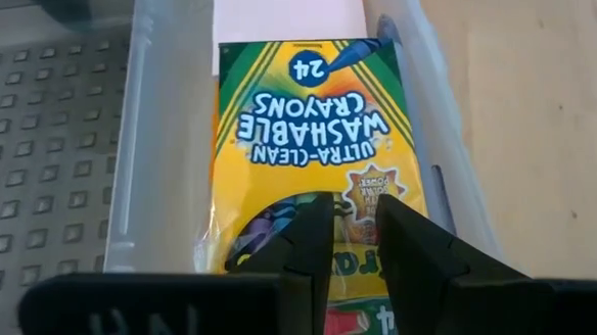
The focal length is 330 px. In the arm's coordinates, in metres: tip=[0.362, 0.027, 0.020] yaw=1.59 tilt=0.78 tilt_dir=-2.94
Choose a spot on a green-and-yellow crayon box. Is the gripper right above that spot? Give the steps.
Green-and-yellow crayon box: pixel (314, 142)
Spot straight below the gripper: (356, 211)
Error right in the image ≈ -0.012 m
Error up in the image ≈ 0.020 m
Image right, in the arm's axes = (cos(yaw), sin(yaw)) = (cos(1.59), sin(1.59)) = (-0.019, 1.000)
Image up, in the arm's axes = (-sin(yaw), cos(yaw)) = (-1.000, -0.019)
Move = error right × image right + error up × image up = -0.012 × (-0.019, 1.000) + 0.020 × (-1.000, -0.019) = (-0.020, -0.012) m
New position = tip + move = (0.362, 0.027) + (-0.020, -0.012) = (0.342, 0.015) m
Distance to move = √((-0.020)² + (-0.012)²) = 0.023 m
Lined up (within 0.02 m)? 0.023 ≥ 0.02, so no
